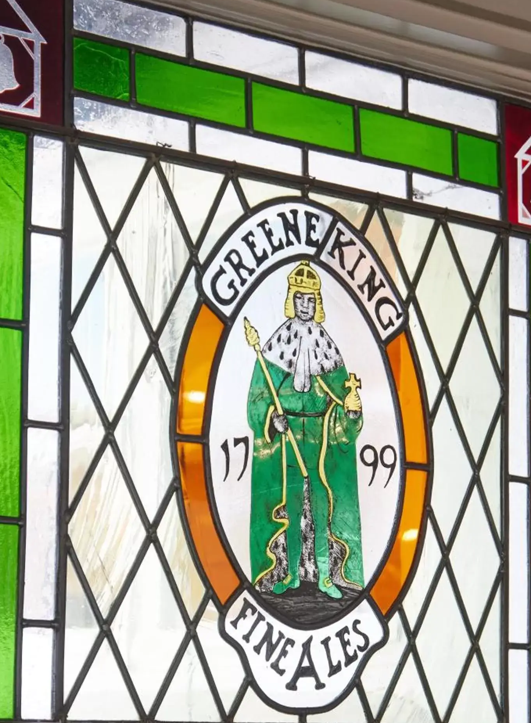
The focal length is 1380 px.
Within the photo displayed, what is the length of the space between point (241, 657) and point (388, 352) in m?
0.42

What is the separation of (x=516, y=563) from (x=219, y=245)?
0.55m

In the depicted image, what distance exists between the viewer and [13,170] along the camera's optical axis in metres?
1.48

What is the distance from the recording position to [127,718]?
1.45 m

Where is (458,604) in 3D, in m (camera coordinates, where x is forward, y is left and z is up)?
(1.69, -0.24, -0.30)

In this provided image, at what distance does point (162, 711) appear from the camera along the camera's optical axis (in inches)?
57.9

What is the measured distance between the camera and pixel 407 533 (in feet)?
5.48

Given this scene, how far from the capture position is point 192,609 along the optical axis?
1.51 metres

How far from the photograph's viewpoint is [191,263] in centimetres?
159

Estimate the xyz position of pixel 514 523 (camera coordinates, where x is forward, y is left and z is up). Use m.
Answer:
(1.75, -0.32, -0.21)

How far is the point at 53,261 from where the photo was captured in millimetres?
1490

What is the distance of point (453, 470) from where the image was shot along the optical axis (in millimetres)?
1719

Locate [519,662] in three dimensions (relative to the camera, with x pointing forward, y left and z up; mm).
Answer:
(1714, -321, -380)

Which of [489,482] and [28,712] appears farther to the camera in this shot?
[489,482]

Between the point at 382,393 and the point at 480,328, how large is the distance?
0.18 meters

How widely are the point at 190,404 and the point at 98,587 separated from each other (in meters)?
0.24

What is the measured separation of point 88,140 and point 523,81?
0.63 m

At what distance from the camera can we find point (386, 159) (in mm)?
1739

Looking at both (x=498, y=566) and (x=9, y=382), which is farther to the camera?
(x=498, y=566)

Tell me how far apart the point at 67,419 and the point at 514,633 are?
64 cm
